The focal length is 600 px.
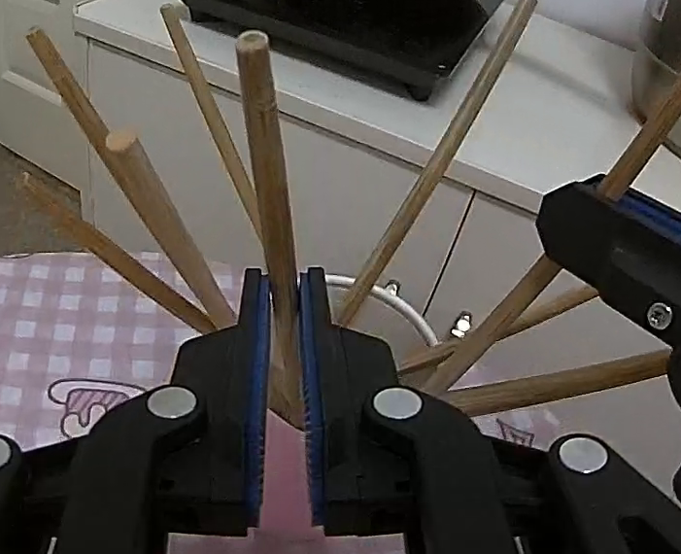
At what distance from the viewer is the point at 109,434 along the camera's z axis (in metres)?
0.075

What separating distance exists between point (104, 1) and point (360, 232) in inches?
13.42

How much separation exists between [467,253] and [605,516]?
0.415 meters

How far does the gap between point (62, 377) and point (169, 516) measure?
0.262m

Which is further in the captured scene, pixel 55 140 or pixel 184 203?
pixel 55 140

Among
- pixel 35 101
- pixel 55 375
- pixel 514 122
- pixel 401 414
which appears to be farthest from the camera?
pixel 35 101

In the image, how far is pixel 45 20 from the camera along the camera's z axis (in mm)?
1159

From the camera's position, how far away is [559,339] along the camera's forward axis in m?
0.478

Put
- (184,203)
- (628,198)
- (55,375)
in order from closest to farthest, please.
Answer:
(628,198) → (55,375) → (184,203)

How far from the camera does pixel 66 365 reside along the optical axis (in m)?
0.309

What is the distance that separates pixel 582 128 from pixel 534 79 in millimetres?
99

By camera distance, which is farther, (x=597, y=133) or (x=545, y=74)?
(x=545, y=74)

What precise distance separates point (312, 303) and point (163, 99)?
44.1cm

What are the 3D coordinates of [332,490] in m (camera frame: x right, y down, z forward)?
(-0.001, 0.028, 0.075)

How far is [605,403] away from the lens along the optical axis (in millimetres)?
497

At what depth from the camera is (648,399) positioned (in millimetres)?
476

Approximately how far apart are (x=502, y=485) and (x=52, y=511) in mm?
58

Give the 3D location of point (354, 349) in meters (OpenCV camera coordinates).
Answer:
(0.002, 0.012, 0.100)

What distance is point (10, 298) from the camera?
1.083 feet

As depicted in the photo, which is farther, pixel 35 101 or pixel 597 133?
pixel 35 101

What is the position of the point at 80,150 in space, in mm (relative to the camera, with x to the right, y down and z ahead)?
(-636, -293, 1353)

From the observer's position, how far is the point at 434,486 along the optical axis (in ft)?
0.232

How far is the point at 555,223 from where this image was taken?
128mm
